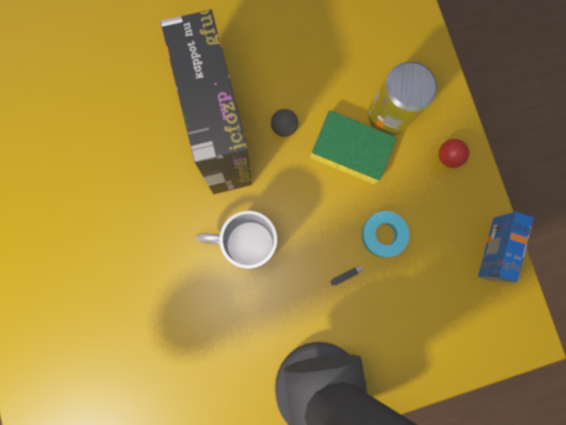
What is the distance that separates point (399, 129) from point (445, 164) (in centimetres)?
8.4

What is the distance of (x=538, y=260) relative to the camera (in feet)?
5.02

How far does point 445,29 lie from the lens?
786mm

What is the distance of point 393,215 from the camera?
72.5 centimetres

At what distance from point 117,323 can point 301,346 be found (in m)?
0.26

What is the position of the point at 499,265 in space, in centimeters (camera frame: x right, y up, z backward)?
(29.1, -7.1, -68.1)

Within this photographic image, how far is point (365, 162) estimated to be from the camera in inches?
28.29

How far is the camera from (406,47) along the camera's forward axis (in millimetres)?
780

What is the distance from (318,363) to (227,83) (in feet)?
1.11

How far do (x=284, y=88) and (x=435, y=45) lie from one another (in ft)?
0.80

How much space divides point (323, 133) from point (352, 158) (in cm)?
5.5

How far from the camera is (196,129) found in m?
0.54

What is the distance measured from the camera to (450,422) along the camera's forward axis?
145.9 centimetres

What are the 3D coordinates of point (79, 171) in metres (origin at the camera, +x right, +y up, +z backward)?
(-0.294, 0.059, -0.735)

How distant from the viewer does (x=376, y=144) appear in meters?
0.72

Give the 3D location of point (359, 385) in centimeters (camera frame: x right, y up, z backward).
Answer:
(8.6, -19.5, -57.0)

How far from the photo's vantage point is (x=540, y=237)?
1.54m

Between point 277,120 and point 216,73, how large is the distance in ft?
0.61
